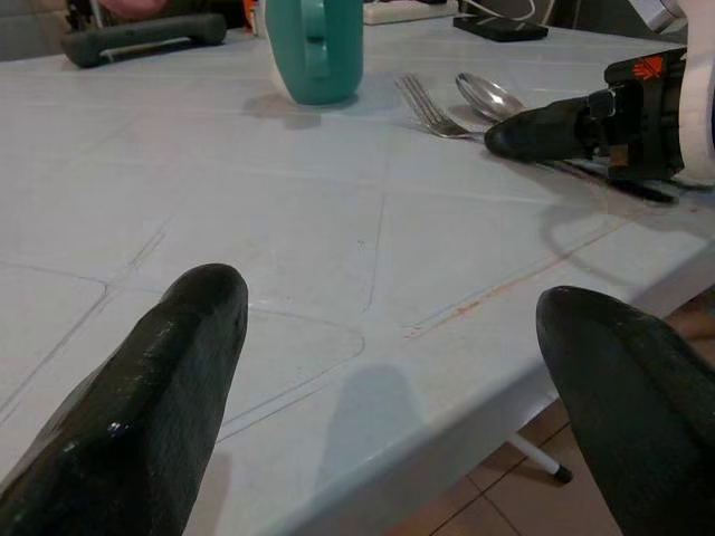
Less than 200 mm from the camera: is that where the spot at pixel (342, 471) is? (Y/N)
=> Y.
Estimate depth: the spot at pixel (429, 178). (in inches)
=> 10.4
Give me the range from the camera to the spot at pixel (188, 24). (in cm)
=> 60.6
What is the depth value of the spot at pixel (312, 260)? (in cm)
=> 20.2
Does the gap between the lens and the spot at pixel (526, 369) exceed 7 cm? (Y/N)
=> Y.
